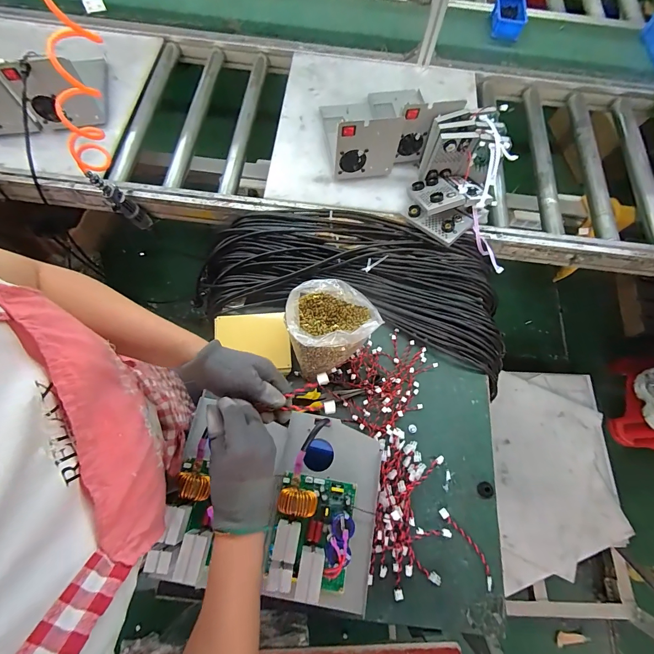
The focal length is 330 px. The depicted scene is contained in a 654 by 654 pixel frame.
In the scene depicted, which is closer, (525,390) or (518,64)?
(518,64)

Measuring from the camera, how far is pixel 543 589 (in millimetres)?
1127

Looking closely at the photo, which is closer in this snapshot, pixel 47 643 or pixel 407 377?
pixel 47 643

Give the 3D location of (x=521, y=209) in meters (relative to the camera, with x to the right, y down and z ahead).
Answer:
(0.681, -0.410, 1.167)

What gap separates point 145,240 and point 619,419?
2.215 metres

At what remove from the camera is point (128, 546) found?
0.258 m

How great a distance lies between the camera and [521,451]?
120.5 centimetres

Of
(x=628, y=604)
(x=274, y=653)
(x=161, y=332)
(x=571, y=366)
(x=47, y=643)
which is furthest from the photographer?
(x=571, y=366)

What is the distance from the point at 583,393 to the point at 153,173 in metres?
1.783

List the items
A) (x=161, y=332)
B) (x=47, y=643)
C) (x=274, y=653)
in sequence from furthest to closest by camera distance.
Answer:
(x=274, y=653) > (x=161, y=332) > (x=47, y=643)

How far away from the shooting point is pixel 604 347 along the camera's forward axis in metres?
1.520

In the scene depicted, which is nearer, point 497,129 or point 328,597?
point 328,597

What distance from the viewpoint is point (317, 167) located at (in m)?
0.915

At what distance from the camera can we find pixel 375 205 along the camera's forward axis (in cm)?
86.8

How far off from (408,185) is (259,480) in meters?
0.796

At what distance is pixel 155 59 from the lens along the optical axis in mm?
1070

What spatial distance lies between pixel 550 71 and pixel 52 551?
159.1 cm

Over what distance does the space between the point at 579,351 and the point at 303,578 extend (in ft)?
5.424

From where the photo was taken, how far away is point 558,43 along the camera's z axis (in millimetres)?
1129

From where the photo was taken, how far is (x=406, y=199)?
0.862 metres

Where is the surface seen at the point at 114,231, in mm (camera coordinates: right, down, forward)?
(-1000, -449, 1573)

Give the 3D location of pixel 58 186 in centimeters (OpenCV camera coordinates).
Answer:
(-68.7, -35.9, 85.4)

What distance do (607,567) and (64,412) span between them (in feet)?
5.610
